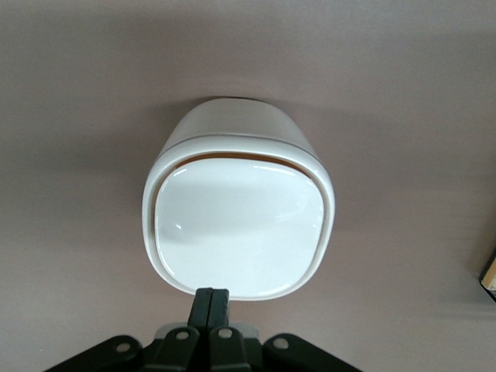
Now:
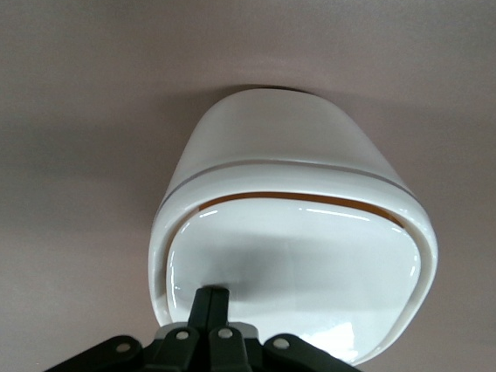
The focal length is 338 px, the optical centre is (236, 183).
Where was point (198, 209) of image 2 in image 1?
[175, 167]
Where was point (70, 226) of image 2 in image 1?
[76, 215]
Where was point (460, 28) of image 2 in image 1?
[365, 53]
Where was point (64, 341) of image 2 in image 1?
[66, 325]
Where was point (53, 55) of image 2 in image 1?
[69, 76]
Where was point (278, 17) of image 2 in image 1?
[234, 47]
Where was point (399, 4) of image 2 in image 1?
[319, 37]
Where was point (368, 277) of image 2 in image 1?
[288, 214]
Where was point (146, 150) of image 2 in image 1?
[139, 149]
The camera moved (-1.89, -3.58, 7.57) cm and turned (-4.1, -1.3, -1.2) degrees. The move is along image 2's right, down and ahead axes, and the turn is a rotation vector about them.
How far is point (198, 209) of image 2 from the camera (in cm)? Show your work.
Match in image 1: (175, 167)
Lens distortion: small
Corrected for the turn = (175, 167) rotated by (4.1, 1.3, 1.2) degrees = (183, 142)
Parallax in y = 142 - 209 = -67 px
Pixels from centre = 142 - 183 = -41 px
Depth = (focal length * move down - pixels from centre * move ahead) / parallax = (338 * (-3.58) - (-41) * 7.57) / (-67) = (-1210.04 - (-310.37)) / (-67) = -899.67 / (-67) = 13.4 cm
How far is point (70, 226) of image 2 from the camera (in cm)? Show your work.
Match in image 1: (76, 215)
Lens distortion: small
Corrected for the turn = (76, 215) rotated by (4.1, 1.3, 1.2) degrees = (86, 187)
Parallax in y = 187 - 226 = -39 px
Pixels from centre = 187 - 183 = 4 px
Depth = (focal length * move down - pixels from centre * move ahead) / parallax = (338 * (-3.58) - 4 * 7.57) / (-39) = (-1210.04 - 30.28) / (-39) = -1240.32 / (-39) = 31.8 cm
